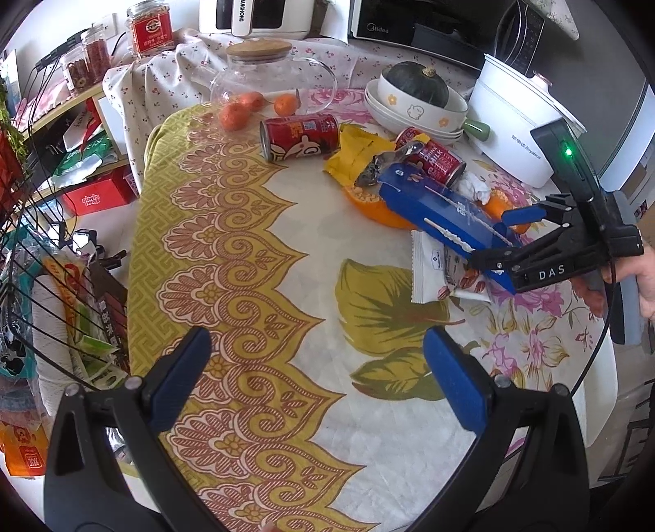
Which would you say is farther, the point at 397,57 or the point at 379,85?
the point at 397,57

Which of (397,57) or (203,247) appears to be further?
(397,57)

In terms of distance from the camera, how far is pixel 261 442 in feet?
0.45

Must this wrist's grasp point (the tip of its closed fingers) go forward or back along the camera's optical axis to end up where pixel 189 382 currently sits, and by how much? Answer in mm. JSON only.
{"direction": "back", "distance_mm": 50}

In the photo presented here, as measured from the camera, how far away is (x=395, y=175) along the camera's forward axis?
21.0cm

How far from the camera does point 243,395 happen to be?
154 millimetres

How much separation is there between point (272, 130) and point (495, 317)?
302mm

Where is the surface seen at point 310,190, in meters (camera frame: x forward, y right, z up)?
(0.260, -0.006, 0.070)

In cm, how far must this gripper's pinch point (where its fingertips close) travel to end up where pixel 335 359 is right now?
6.2

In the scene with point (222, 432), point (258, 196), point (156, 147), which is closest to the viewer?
point (222, 432)

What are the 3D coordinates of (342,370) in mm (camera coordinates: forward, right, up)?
(171, 19, -83)

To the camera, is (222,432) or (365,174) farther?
(365,174)

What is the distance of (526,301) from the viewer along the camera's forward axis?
0.21 m

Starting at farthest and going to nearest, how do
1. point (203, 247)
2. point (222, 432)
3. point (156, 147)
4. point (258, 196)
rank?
1. point (156, 147)
2. point (258, 196)
3. point (203, 247)
4. point (222, 432)

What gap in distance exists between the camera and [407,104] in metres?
0.28

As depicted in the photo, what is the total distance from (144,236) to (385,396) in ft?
0.86

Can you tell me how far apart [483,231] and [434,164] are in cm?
10.2

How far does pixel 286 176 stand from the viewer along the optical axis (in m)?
0.27

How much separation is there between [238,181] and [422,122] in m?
0.26

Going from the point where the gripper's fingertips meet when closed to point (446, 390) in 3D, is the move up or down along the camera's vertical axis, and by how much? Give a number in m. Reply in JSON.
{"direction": "down", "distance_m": 0.018}

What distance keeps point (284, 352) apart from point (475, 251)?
0.589 ft

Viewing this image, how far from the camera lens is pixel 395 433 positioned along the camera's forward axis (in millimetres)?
146

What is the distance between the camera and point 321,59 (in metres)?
0.36

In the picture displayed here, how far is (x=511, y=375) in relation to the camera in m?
0.17

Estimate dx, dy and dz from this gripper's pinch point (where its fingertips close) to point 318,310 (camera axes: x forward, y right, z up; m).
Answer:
(0.064, 0.002, -0.007)

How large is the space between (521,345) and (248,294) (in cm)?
27.5

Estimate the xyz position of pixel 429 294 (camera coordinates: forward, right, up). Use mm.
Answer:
(187, 91, -30)
